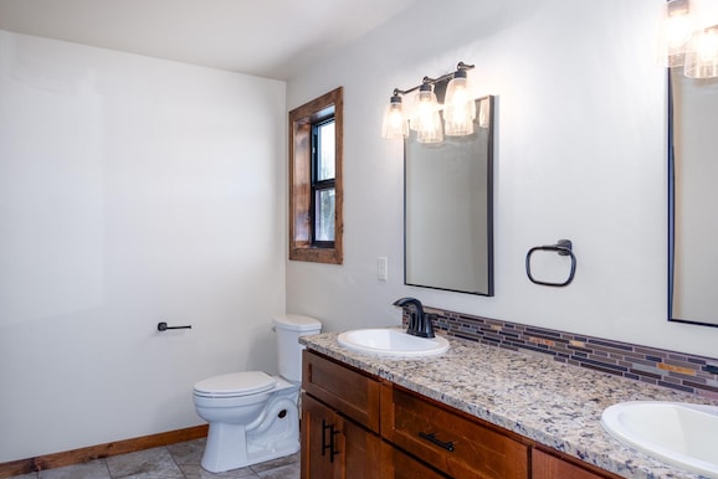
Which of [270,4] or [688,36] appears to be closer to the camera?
[688,36]

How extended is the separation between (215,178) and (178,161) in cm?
25

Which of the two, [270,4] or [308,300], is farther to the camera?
[308,300]

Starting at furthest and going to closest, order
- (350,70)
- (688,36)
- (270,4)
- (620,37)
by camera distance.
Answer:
(350,70)
(270,4)
(620,37)
(688,36)

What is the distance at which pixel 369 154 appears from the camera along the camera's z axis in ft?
8.53

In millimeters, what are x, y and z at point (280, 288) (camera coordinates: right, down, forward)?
(-565, 353, 3536)

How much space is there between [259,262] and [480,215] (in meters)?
1.95

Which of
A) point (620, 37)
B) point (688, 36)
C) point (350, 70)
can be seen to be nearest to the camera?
point (688, 36)

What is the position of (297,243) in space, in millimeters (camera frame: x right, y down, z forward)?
(-425, 31, 3413)

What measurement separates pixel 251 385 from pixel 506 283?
1629 millimetres

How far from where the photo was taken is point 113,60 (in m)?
2.97

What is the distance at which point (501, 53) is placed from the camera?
1.84 m

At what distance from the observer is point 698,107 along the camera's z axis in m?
1.25

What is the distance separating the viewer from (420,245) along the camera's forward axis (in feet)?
7.32

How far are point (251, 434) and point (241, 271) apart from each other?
3.51 ft

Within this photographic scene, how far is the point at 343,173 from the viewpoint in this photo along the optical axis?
284 cm

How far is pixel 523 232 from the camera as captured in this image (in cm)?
174

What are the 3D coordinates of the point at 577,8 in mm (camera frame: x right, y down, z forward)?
(701, -745, 1570)

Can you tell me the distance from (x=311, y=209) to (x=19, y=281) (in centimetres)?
174

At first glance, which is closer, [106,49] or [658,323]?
[658,323]

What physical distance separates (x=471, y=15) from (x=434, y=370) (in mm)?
1401

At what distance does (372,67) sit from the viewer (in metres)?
2.59

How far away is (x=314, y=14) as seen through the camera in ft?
7.92
